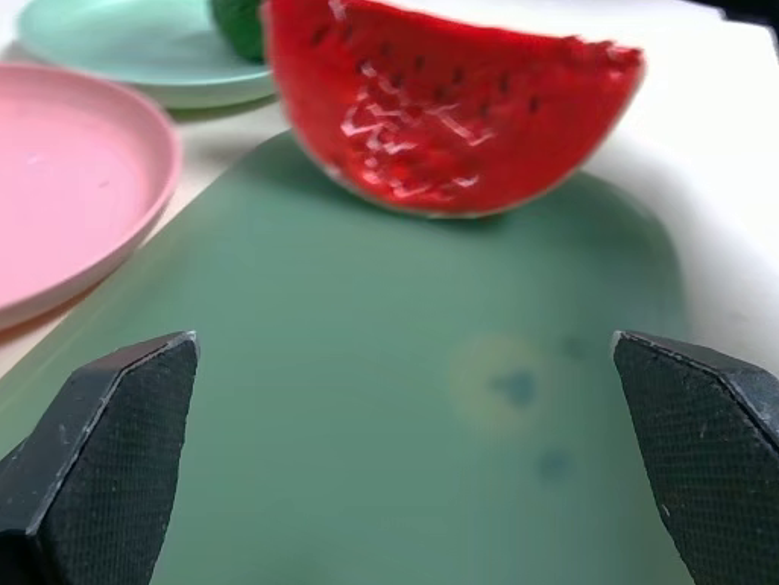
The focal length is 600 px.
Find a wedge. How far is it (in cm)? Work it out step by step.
Position in the image: (451, 102)
Edge pixels: (276, 81), (599, 143)
Size in the image = √((599 - 276)² + (143 - 81)²) = 329 px
Actual size ≈ 13.8 cm
Depth = focal length · actual size / size in the image = 600 · 13.8 / 329 = 25.2 cm
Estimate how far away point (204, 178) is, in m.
0.289
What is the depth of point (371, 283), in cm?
24.1
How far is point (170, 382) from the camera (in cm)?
8.8
